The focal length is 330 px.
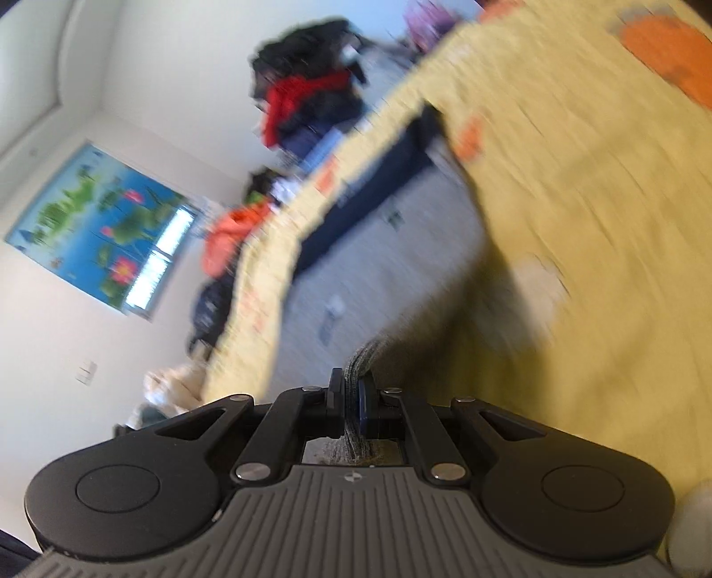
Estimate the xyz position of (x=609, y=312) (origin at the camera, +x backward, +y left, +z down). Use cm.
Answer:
(-14.1, -14.1, 0.8)

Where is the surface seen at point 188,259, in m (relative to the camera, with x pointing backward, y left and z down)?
(-2.489, 1.351, -0.310)

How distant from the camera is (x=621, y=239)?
14.6 cm

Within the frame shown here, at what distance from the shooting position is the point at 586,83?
0.655 feet

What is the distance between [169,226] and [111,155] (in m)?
1.000

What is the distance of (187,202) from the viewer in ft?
8.709

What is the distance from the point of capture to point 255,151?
2768 millimetres

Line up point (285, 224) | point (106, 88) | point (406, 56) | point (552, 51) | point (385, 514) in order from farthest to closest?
point (106, 88) > point (406, 56) > point (285, 224) > point (552, 51) > point (385, 514)

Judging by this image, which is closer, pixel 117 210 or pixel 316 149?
pixel 316 149

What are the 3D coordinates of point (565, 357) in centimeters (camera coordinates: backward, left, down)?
(-15.6, -12.0, 3.4)

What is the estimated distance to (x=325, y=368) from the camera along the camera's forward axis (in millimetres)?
386

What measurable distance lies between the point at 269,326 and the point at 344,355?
0.348 m

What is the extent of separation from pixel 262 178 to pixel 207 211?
0.657 metres

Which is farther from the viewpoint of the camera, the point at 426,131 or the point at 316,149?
the point at 316,149

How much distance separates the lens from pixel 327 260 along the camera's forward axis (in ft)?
1.779

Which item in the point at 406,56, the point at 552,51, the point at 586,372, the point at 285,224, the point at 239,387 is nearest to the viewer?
the point at 586,372

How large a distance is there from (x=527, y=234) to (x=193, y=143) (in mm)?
3320

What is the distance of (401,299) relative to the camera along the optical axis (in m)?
0.319

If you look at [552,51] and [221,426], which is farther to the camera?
[552,51]

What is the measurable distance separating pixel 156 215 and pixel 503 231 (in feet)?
9.506

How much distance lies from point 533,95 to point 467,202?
151 mm

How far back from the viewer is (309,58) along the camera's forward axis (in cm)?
166.5

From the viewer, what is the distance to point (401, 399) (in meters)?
0.094
